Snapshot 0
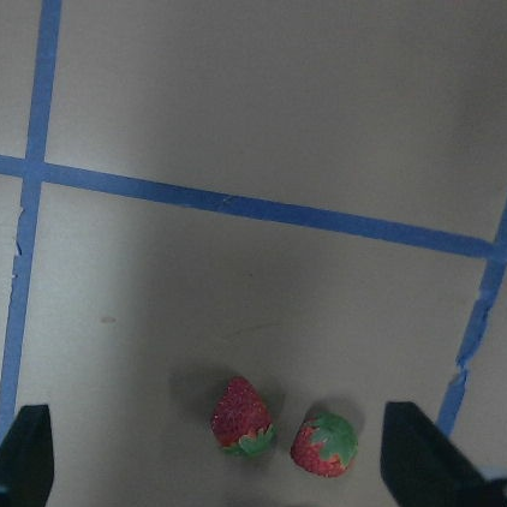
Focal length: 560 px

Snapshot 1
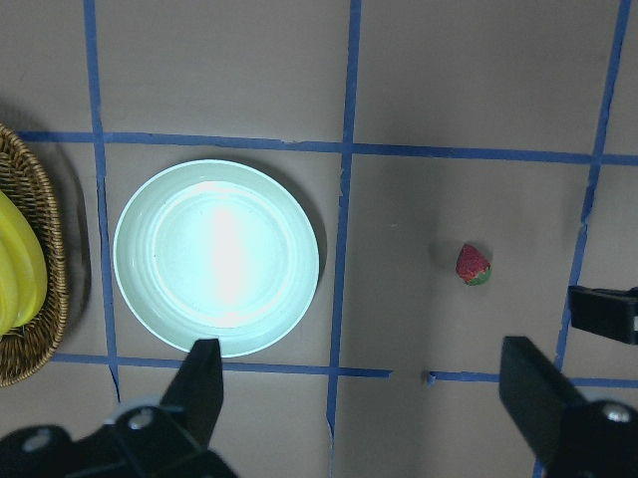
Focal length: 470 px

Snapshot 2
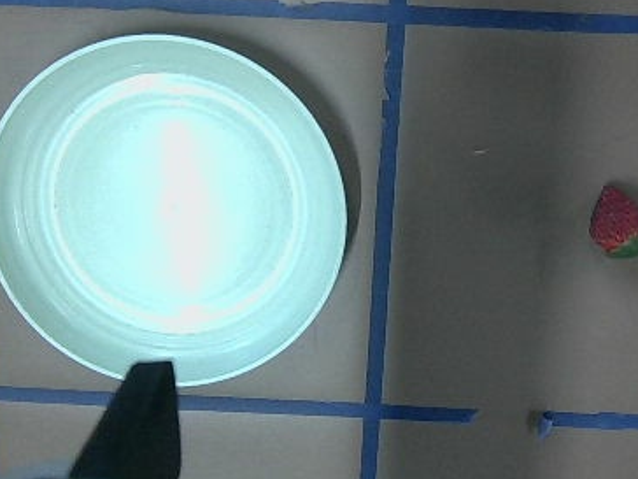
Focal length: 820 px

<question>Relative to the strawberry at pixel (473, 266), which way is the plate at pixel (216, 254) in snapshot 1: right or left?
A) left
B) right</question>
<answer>A</answer>
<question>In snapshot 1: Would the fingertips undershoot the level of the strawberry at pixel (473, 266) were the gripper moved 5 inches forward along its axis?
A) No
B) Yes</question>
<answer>B</answer>
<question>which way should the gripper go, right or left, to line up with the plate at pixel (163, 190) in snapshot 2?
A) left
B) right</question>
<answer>A</answer>
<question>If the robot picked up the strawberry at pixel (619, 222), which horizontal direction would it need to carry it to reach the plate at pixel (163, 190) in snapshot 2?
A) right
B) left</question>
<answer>B</answer>
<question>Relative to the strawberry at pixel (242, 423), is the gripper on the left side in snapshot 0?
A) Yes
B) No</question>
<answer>A</answer>
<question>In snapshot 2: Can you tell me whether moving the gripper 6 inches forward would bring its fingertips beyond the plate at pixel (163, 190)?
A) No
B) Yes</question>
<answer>A</answer>
